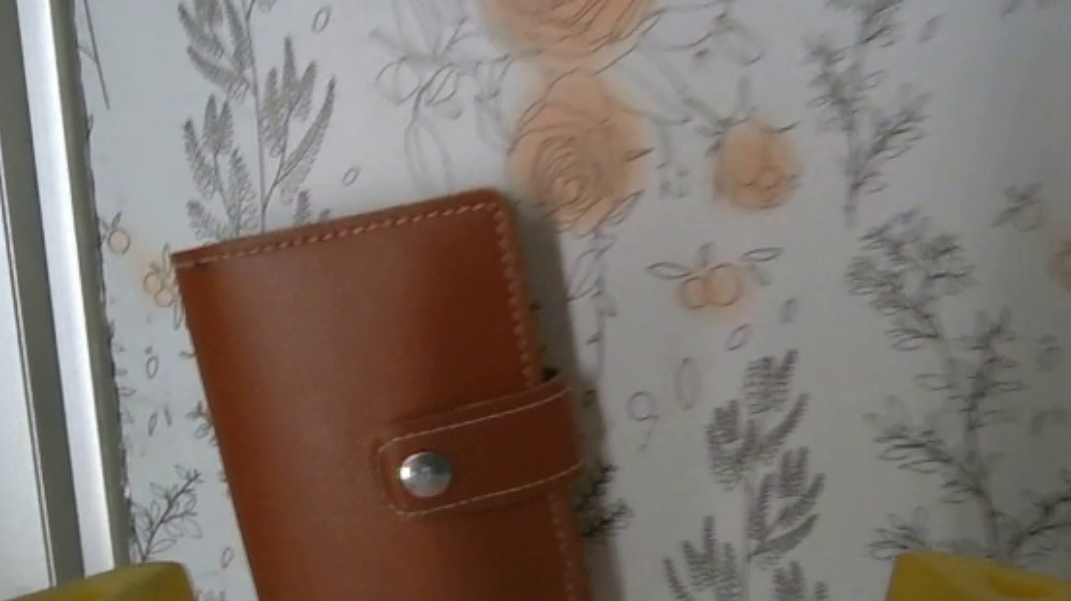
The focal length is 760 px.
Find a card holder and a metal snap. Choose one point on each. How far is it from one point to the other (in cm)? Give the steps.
Card holder: at (354, 366), depth ~ 15.2 cm
Metal snap: at (426, 470), depth ~ 14.9 cm
Difference in the image plane ~ 2.5 cm
Depth difference = 15.2 - 14.9 = 0.3 cm
Straight-line distance = sqrt(difference in the image plane**2 + depth difference**2) = sqrt(2.5**2 + 0.3**2) = 2.5 cm
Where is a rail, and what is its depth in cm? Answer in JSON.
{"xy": [6, 230], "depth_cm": 17.8}
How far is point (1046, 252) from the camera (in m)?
0.156
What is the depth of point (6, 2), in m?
0.171
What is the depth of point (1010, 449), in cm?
16.2
